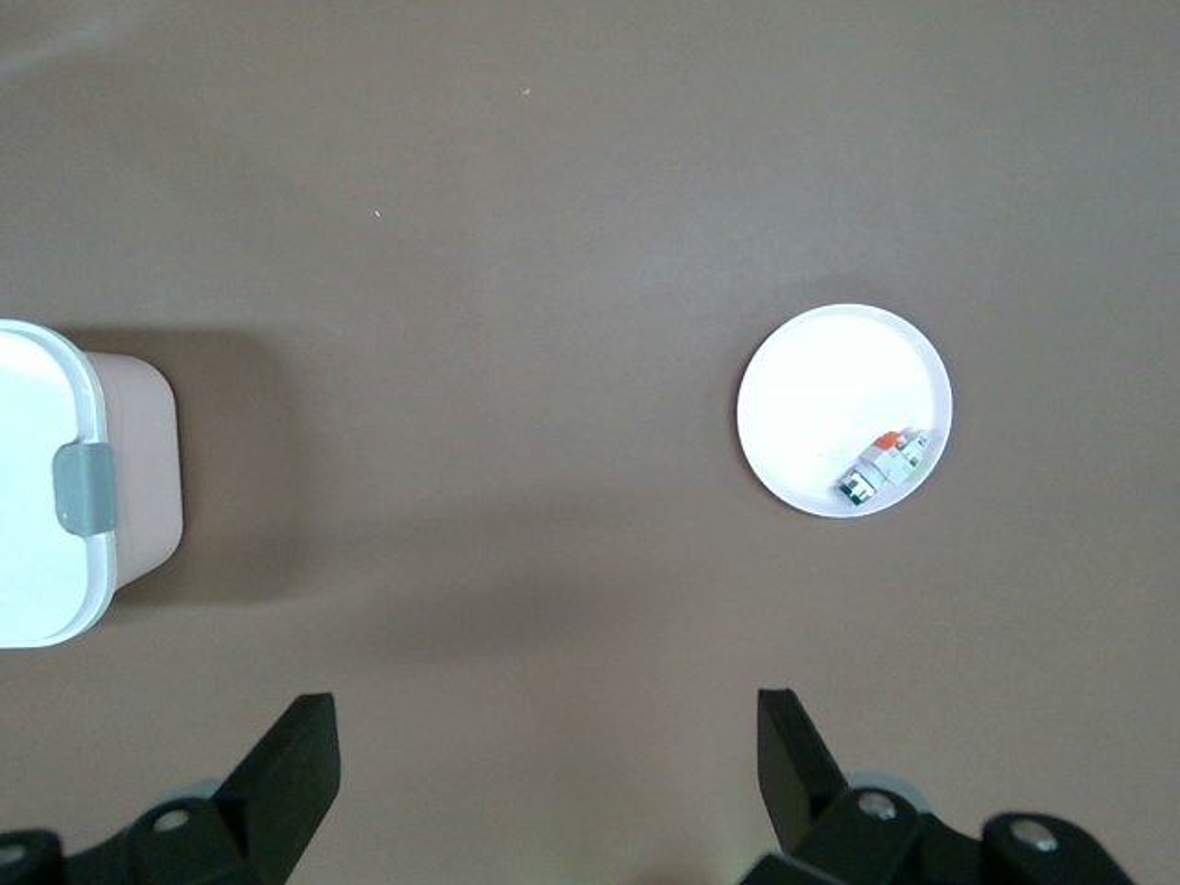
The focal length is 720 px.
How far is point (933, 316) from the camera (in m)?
0.62
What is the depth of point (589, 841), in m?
0.69
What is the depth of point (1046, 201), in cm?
60.7
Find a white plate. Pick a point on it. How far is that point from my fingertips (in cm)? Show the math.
Where the fingertips would meet: at (547, 705), depth ≈ 16.4 cm
White plate: at (845, 373), depth ≈ 62.5 cm
Forward = object depth - fingertip depth = 62.5 - 16.4 = 46.1 cm
Right of the fingertips ≈ 23.1 cm
Down from the fingertips ≈ -12.3 cm
Distance = √(forward² + right² + down²) = √(46.1² + 23.1² + (-12.3)²) = 53.0 cm
